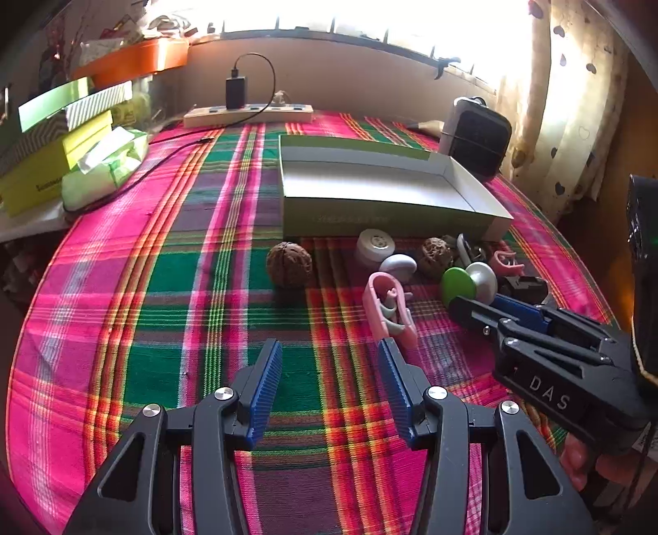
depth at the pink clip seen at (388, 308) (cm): 14.6
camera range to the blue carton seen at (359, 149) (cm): Not in the image.
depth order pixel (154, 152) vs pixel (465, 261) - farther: pixel (154, 152)
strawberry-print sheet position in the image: Strawberry-print sheet not visible.
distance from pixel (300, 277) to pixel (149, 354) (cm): 10.3
